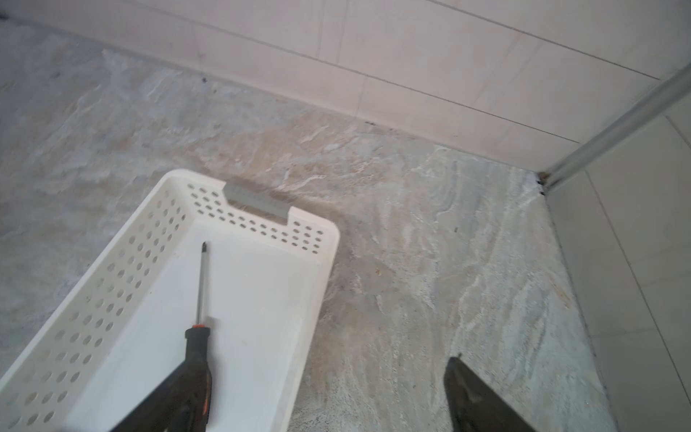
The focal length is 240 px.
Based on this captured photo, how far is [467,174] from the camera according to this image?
0.488 meters

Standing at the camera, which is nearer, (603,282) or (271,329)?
(271,329)

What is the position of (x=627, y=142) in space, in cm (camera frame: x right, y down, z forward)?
(49.7, -12.0, 44.8)

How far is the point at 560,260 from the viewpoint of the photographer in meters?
0.426

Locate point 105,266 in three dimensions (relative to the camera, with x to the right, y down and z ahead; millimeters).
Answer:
(-225, 44, 220)

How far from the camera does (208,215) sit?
32.5cm

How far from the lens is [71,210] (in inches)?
12.29

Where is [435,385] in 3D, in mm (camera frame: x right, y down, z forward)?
(109, 192, 293)

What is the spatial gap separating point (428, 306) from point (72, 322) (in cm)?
38.1

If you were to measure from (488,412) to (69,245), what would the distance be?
1.458 feet

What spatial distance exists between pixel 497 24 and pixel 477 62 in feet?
0.168

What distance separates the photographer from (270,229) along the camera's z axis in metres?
0.318

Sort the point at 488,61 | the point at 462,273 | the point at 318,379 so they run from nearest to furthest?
the point at 318,379, the point at 462,273, the point at 488,61

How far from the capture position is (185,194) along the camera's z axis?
297 mm

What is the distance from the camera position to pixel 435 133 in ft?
1.746

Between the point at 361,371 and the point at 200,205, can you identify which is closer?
the point at 361,371

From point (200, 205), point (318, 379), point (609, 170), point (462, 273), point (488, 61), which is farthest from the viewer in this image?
point (609, 170)

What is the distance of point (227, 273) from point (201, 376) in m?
0.246

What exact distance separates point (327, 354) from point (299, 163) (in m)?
0.283

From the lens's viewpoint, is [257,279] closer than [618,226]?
Yes

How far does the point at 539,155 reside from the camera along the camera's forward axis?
53.7 centimetres

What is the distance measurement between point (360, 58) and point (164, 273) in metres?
0.434

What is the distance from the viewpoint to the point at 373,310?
1.059 feet
